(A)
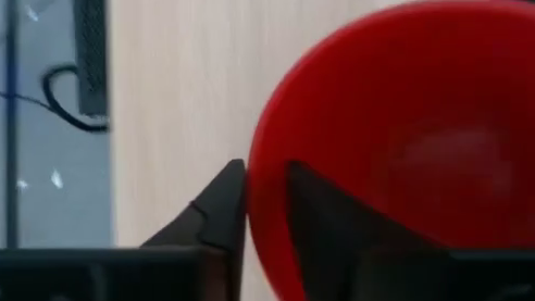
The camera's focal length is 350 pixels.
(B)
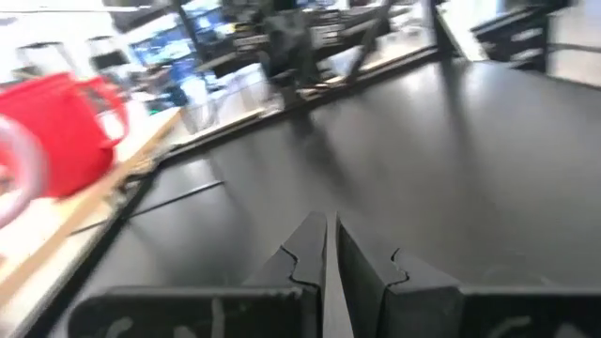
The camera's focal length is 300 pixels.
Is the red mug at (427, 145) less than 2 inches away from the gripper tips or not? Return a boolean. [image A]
False
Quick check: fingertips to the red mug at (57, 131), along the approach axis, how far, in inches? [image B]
About 5.7 inches.
